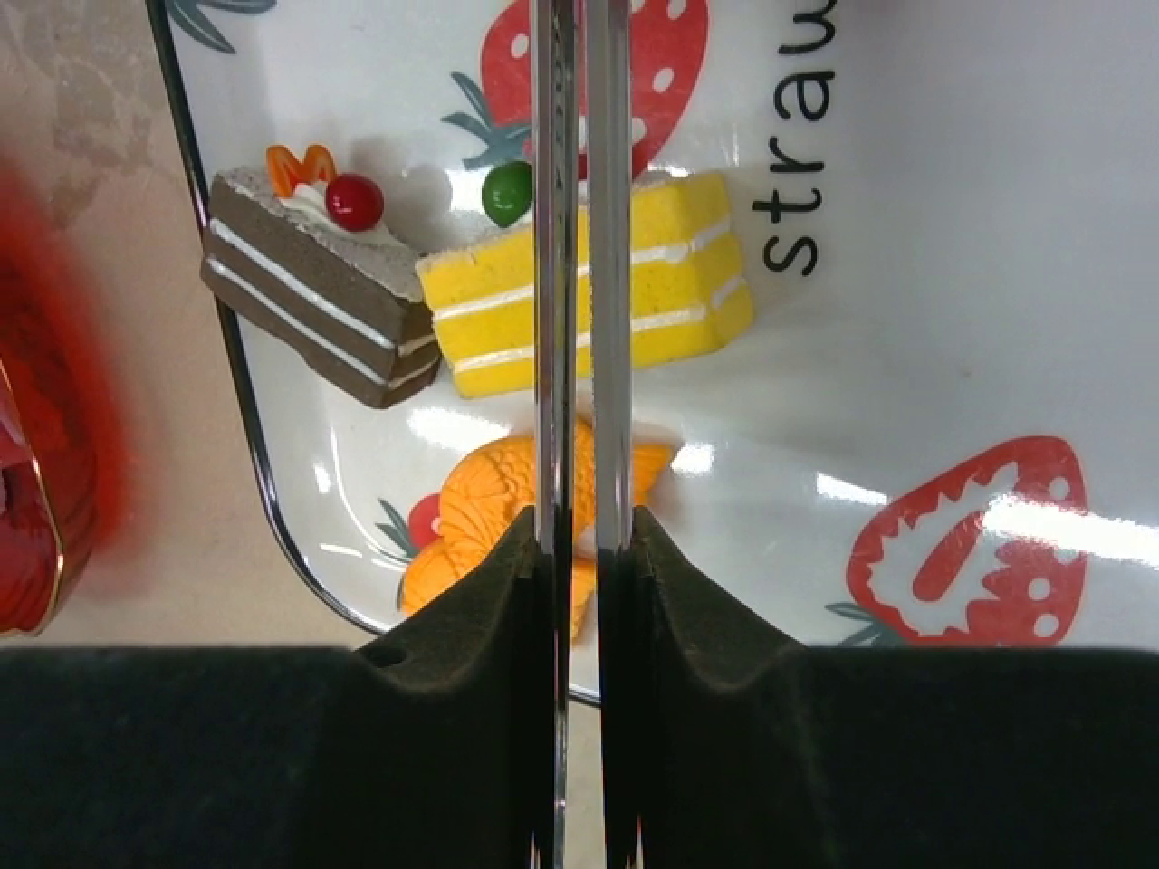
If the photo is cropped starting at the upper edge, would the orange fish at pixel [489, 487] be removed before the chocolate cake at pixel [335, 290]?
no
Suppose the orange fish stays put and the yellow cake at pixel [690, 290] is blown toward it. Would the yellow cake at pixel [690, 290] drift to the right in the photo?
no
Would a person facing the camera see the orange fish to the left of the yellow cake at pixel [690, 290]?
no
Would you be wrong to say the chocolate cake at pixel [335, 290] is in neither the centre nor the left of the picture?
yes
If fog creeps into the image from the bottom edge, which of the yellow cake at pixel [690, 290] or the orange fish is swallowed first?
the orange fish
